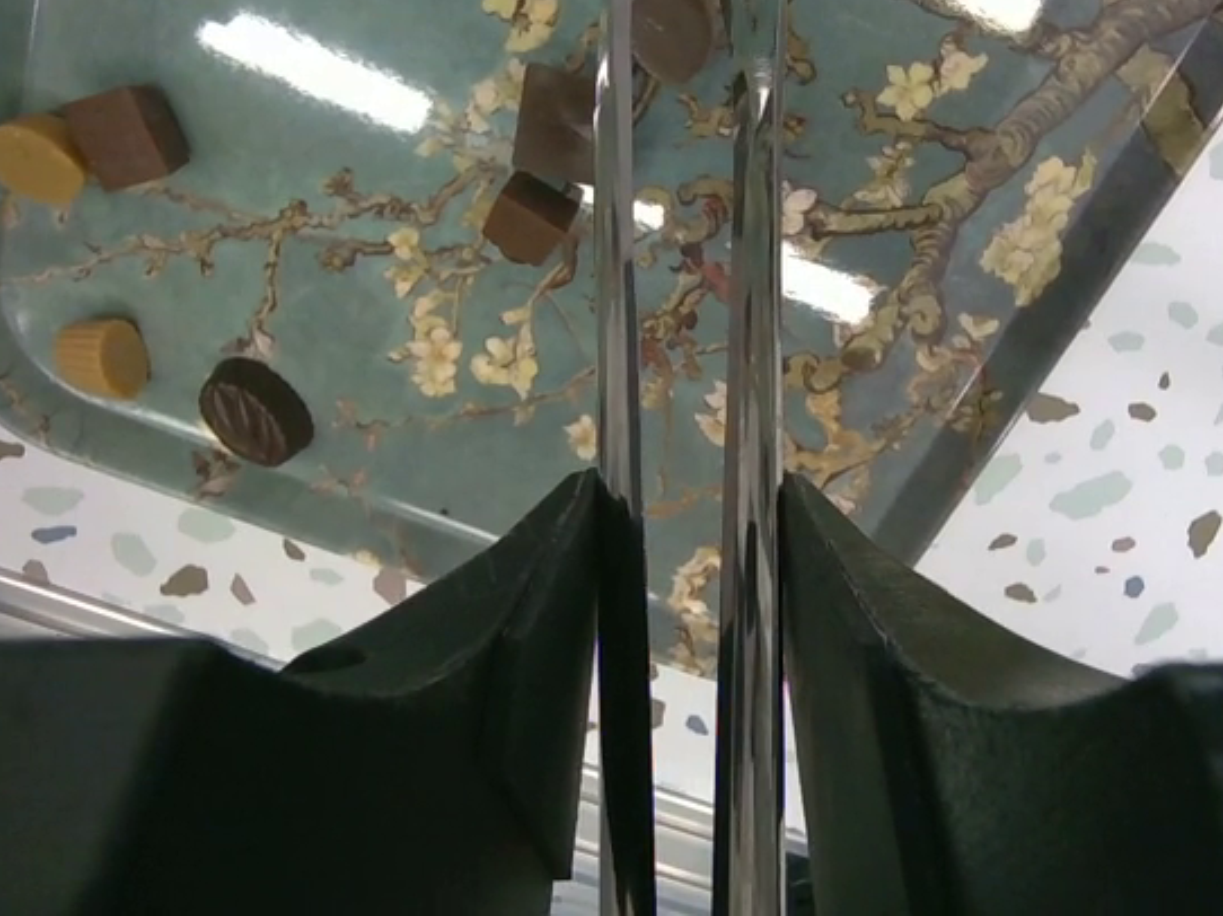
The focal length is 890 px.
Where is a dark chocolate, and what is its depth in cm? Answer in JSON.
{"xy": [256, 414], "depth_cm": 26.7}
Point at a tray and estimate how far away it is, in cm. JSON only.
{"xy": [1018, 57], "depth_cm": 23.7}
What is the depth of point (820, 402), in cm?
28.3
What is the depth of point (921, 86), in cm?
23.9
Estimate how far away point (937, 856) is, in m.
0.060
